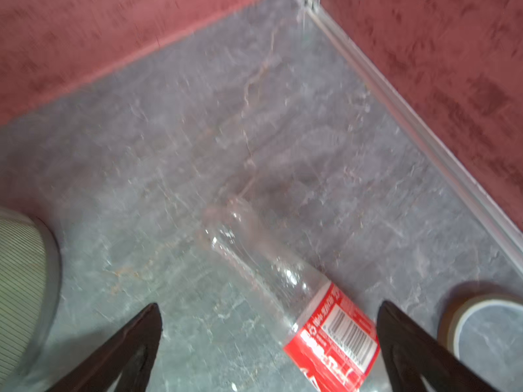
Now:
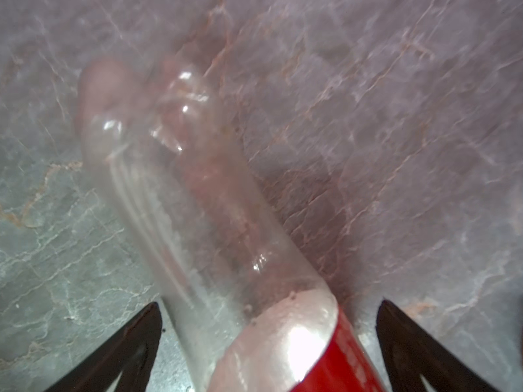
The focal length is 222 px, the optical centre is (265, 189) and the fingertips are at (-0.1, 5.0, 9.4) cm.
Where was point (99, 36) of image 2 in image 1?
[189, 176]
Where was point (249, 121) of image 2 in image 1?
[266, 217]
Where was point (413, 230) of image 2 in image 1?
[361, 275]
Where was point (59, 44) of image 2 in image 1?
[168, 181]
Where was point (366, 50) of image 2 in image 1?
[325, 177]
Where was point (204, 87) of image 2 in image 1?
[242, 200]
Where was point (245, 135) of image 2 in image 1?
[264, 224]
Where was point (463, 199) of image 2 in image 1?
[388, 256]
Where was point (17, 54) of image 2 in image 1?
[147, 187]
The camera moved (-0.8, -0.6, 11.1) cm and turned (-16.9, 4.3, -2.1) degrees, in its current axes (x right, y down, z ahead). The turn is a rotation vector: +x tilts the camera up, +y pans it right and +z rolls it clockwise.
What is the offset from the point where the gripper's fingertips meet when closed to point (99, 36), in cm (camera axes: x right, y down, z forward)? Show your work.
Match in image 1: (189, 176)
Lens distortion: small
With the camera's turn undone = (189, 176) rotated by (16.9, -4.3, 2.1) degrees = (166, 102)
Parallax in x = 166 - 99 = 67 px
Pixels from centre = 166 - 265 = -99 px
Depth = (focal length * move right - pixels from centre * move ahead) / parallax = (222 * (-0.8) - (-99) * 11.1) / 67 = (-177.6 - (-1098.9)) / 67 = 921.3 / 67 = 13.8 cm
Right of the camera ≈ -10.4 cm
Down from the camera ≈ -9.0 cm
Offset = (right, down, depth) - fingertips = (-10.4, -9.0, 13.8) - (-0.1, 5.0, 9.4) = (-10.3, -14.0, 4.4) cm
If I closed now, would that point be between the fingertips? no
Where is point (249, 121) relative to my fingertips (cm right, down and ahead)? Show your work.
Match in image 1: (266, 217)
Lens distortion: small, but non-square pixels can throw off triangulation
Depth ≈ 13.1 cm
Right of the camera ≈ -0.9 cm
Down from the camera ≈ -3.8 cm
Offset = (right, down, depth) - fingertips = (-0.9, -3.8, 13.1) - (-0.1, 5.0, 9.4) = (-0.8, -8.8, 3.7) cm
If I closed now, would that point be between the fingertips? no
